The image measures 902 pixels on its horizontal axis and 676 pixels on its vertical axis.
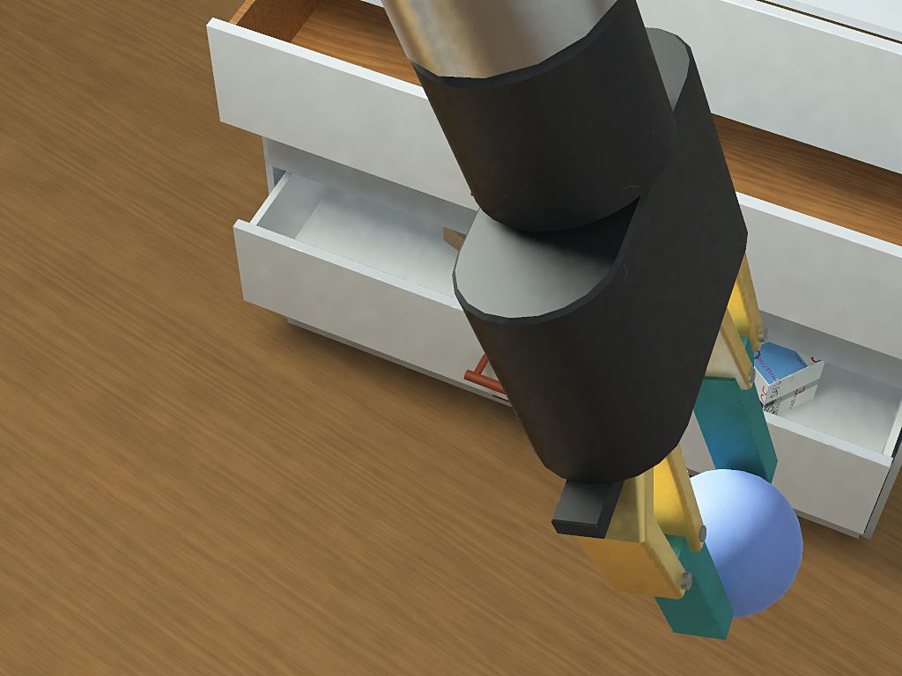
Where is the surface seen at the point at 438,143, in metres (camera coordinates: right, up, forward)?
(-0.012, 0.179, 1.527)

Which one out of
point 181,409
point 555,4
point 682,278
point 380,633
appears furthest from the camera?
point 181,409

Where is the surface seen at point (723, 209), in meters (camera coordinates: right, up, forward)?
(0.068, 0.032, 0.415)

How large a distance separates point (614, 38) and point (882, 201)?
51.33 inches

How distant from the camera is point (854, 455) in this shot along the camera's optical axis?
5.240 feet

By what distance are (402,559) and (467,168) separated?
1500 mm

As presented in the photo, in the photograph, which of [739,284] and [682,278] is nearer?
[682,278]

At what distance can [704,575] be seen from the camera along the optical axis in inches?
17.88

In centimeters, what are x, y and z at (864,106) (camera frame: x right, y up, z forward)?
(34.4, 19.3, 138.1)

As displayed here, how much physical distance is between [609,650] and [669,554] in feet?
4.539

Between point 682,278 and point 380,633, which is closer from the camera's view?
point 682,278

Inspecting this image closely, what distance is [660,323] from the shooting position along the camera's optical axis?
381mm

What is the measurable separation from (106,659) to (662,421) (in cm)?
147.1

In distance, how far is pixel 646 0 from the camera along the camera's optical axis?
4.583 ft

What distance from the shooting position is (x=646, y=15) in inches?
55.49

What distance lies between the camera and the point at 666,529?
44.0cm

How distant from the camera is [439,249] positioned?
191.1 cm

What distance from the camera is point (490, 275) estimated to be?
0.369 meters

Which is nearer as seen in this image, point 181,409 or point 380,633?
point 380,633

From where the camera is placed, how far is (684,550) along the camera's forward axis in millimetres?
440

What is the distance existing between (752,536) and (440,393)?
4.936ft

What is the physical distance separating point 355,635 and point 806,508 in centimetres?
49.6

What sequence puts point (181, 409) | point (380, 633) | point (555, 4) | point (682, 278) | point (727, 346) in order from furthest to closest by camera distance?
point (181, 409) → point (380, 633) → point (727, 346) → point (682, 278) → point (555, 4)
